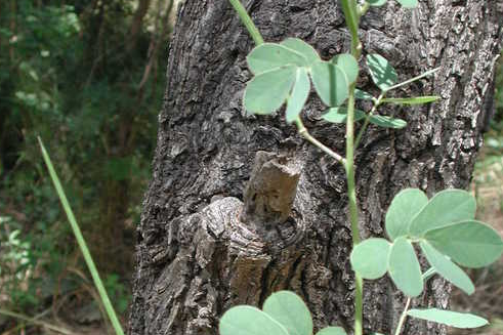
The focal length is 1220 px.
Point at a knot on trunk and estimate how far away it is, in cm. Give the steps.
Pixel: (269, 190)
Edge pixels: (261, 223), (279, 154)
Span in the image = sqrt((279 - 261)**2 + (223 - 154)**2) = 71 px
Actual span ~ 3.1 cm
Distance = focal length * actual span / span in the image = 1220 * 3.1 / 71 = 53.3 cm
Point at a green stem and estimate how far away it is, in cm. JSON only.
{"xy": [120, 332], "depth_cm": 47.2}
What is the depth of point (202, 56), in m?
0.617
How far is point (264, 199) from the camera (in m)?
0.533
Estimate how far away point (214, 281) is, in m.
0.582
